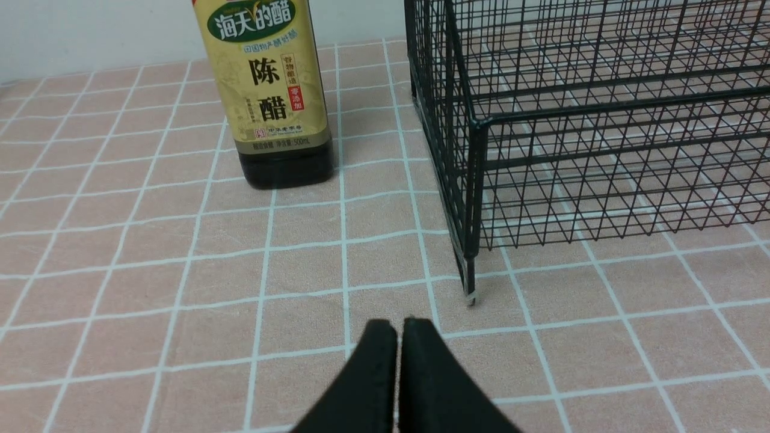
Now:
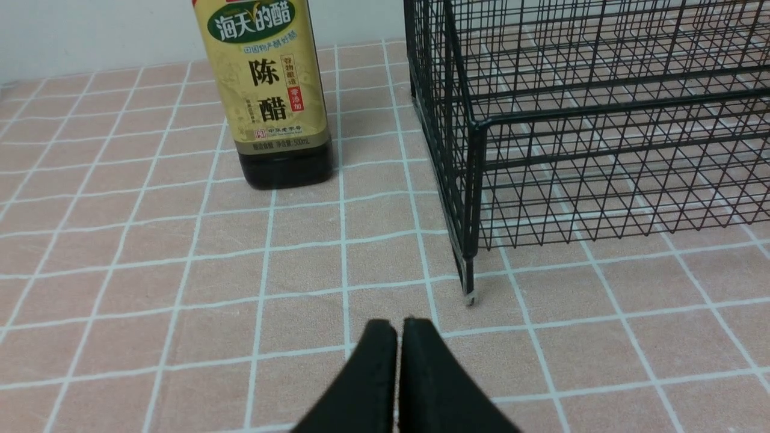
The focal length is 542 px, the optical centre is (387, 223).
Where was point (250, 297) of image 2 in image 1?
[250, 297]
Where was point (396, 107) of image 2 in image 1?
[396, 106]
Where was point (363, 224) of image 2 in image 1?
[363, 223]
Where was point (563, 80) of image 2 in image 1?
[564, 80]
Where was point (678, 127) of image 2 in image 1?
[681, 126]
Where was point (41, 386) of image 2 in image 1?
[39, 387]
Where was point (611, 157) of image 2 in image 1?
[613, 157]
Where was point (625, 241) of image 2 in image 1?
[627, 241]
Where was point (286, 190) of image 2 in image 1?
[287, 190]
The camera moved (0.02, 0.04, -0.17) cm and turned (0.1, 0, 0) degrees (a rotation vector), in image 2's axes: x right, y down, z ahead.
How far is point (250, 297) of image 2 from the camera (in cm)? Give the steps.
Match in image 1: (250, 297)
Lens distortion: small
Corrected for the turn = (250, 297) rotated by (-0.1, 0, 0) degrees = (250, 298)
Shift in y = 298 - 297 = 1 px, too small to triangulate
Depth ≈ 30.1 cm
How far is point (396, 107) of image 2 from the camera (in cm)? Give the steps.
Match in image 1: (396, 106)
Lens distortion: small
Corrected for the turn = (396, 106) rotated by (-0.1, 0, 0) degrees = (396, 107)
Shift in x = 396 - 396 = 0 px, too small to triangulate
Depth ≈ 45.7 cm
